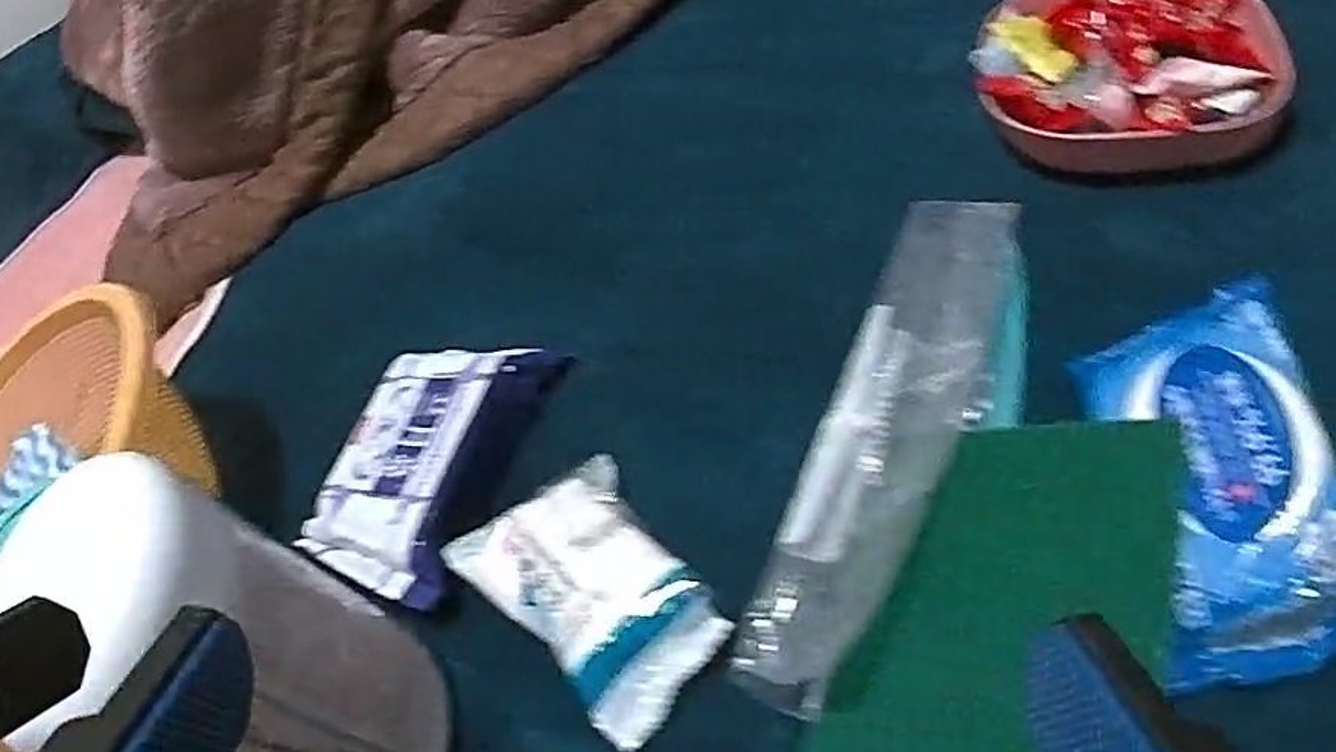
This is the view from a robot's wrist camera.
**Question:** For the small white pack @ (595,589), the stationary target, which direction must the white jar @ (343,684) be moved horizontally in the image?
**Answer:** right

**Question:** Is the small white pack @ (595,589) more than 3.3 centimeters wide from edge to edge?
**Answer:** Yes

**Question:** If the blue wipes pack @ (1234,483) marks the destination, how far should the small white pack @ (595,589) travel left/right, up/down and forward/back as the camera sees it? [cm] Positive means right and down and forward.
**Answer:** [+17.4, -3.8, -7.4]

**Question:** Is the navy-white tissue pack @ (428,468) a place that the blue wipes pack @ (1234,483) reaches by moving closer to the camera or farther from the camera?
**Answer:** farther

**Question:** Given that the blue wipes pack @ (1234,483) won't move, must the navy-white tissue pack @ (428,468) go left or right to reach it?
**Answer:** right

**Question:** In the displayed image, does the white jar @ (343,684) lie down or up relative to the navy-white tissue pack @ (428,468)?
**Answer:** down

